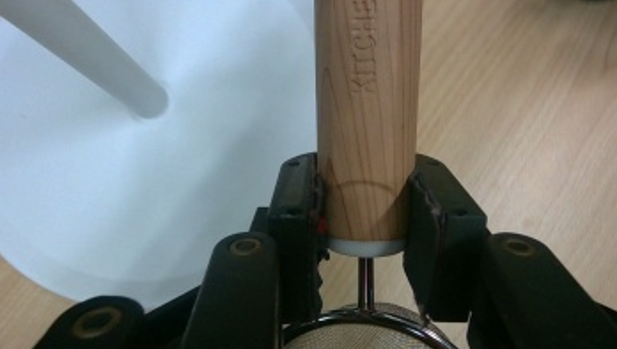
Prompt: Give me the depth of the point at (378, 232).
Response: Approx. 92mm.

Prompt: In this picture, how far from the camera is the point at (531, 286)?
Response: Approx. 60mm.

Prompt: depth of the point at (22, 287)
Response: Approx. 204mm.

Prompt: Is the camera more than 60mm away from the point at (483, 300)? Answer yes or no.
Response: Yes.

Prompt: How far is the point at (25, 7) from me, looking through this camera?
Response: Approx. 124mm.

